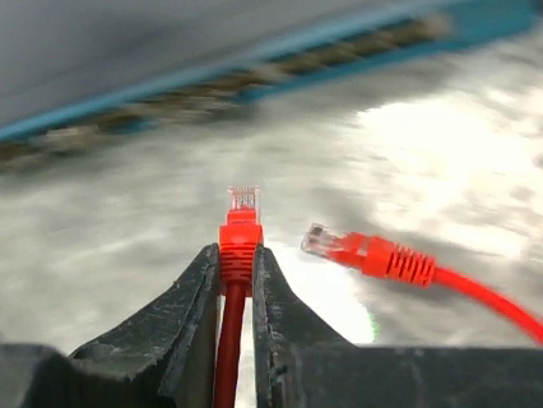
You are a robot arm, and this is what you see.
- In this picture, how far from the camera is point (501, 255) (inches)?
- about 6.8in
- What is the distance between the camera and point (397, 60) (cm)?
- about 19.5cm
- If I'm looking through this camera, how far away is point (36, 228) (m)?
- about 0.285m
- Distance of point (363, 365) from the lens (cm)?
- about 3.4cm
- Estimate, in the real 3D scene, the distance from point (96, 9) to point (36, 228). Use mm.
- about 134mm
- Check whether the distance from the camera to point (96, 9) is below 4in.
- no
